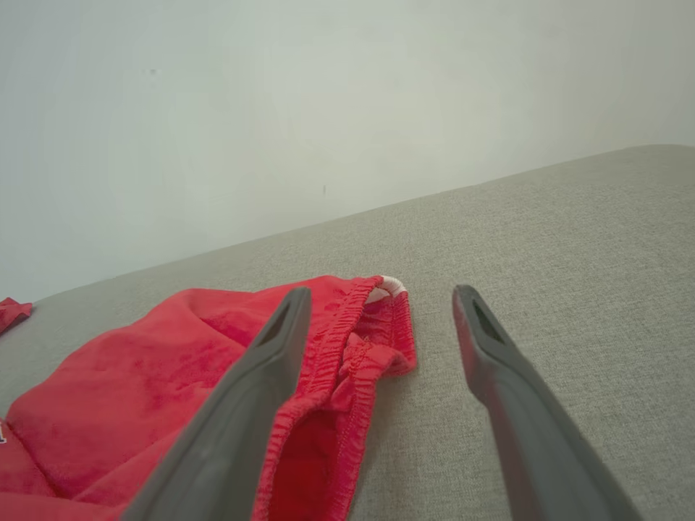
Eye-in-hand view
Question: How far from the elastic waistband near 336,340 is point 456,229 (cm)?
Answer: 23.6 cm

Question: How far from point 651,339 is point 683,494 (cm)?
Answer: 9.0 cm

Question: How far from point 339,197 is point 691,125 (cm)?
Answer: 58.4 cm

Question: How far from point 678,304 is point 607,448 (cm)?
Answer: 12.0 cm

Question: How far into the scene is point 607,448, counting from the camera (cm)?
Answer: Close to 13.8 cm.

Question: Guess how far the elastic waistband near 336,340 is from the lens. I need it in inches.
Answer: Around 7.8 in.

